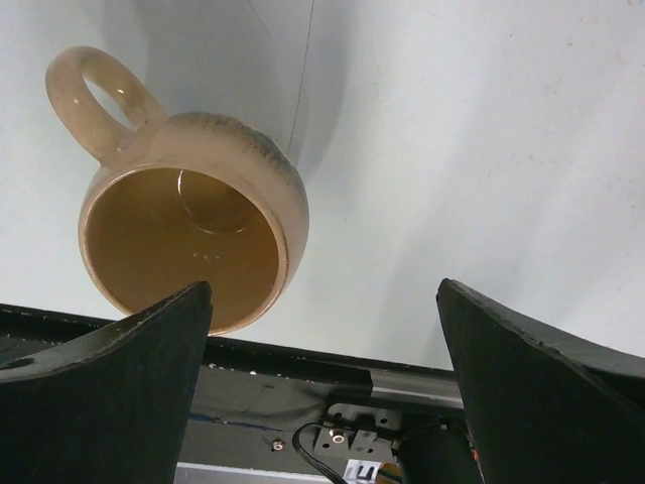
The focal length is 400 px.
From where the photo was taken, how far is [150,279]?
0.616ft

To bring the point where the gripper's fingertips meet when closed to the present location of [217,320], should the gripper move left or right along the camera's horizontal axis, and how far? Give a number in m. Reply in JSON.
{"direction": "left", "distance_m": 0.050}

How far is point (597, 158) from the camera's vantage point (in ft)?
0.802

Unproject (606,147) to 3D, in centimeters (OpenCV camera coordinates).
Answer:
(17.3, -6.0, 24.2)

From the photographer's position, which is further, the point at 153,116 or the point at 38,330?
the point at 38,330

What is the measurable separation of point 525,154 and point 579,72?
0.052m

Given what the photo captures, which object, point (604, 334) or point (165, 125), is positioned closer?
point (165, 125)

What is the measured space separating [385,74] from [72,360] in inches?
7.86

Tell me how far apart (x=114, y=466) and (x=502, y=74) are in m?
0.244

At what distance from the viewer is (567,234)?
0.269 meters

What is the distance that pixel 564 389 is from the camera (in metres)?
0.071

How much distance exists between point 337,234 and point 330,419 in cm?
17.3

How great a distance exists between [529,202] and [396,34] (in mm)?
136

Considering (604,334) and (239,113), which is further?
(604,334)

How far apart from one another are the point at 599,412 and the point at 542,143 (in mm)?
216

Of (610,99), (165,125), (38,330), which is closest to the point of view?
(165,125)

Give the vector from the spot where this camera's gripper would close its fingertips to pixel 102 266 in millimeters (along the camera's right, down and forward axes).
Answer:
(-95, -7, 19)

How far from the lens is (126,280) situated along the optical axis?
0.178m

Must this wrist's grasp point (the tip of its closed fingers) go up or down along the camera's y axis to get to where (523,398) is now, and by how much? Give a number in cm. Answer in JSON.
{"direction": "down", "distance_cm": 1.7}

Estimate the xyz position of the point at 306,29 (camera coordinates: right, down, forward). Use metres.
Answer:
(-0.010, -0.112, 0.204)

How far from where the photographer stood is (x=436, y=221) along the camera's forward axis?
259 mm

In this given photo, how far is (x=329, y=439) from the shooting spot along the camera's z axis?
34.6 centimetres

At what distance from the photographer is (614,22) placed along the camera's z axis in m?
0.210

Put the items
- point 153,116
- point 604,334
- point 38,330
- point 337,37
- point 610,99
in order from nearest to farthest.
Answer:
point 153,116, point 337,37, point 610,99, point 38,330, point 604,334

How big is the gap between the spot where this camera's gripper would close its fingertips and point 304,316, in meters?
0.146

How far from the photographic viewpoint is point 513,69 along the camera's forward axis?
0.218m

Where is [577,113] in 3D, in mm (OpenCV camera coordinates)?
(149, -78, 231)
